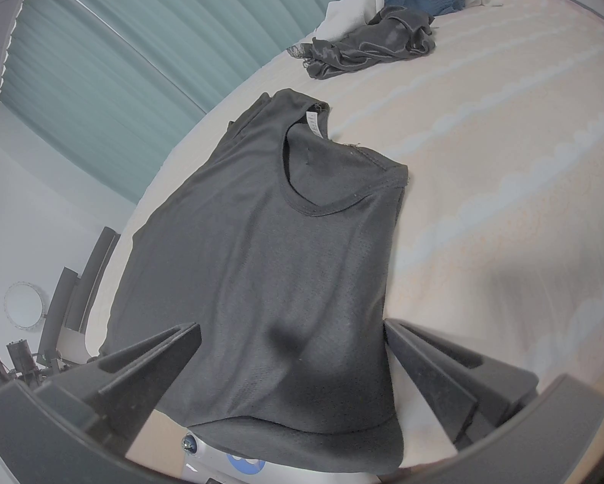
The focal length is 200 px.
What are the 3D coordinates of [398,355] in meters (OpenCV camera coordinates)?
(0.042, 0.049, 0.075)

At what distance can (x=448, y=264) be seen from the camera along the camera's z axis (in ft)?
0.289

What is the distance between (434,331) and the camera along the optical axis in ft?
0.263

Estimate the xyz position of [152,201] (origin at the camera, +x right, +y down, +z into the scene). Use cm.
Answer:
(-56.6, -14.5, 61.4)

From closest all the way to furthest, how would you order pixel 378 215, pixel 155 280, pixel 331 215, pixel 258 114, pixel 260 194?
pixel 378 215, pixel 331 215, pixel 260 194, pixel 155 280, pixel 258 114

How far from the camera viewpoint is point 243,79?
1170mm

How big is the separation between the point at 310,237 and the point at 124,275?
21.07 inches

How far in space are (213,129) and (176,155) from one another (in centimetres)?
46.9

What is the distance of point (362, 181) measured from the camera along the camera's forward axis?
0.137 metres

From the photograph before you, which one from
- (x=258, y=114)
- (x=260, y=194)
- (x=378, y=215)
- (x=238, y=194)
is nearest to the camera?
(x=378, y=215)

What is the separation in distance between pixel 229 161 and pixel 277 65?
2.101 ft

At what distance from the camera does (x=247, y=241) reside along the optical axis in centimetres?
18.2

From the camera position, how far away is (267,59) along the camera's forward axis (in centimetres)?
107.0

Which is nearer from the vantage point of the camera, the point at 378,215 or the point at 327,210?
the point at 378,215

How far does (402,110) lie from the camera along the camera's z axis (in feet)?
0.498

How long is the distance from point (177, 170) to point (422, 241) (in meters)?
0.736

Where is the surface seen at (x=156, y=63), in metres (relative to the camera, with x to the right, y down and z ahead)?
(-1.071, -1.327, 0.886)

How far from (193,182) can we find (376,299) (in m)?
0.408

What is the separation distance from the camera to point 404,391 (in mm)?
76

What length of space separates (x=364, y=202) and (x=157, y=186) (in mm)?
953

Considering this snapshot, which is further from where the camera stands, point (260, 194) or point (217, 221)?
point (217, 221)

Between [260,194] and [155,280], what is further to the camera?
[155,280]

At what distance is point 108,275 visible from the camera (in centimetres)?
59.7
